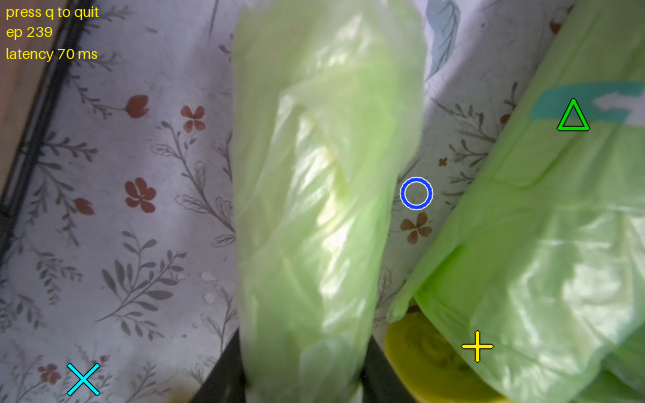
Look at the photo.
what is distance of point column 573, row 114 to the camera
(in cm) around 6.4 cm
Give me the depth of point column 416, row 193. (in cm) around 9.7 cm
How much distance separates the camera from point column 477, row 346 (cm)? around 6.6 cm
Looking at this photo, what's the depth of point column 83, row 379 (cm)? around 13.2 cm
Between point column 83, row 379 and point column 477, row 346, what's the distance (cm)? around 20.1 cm
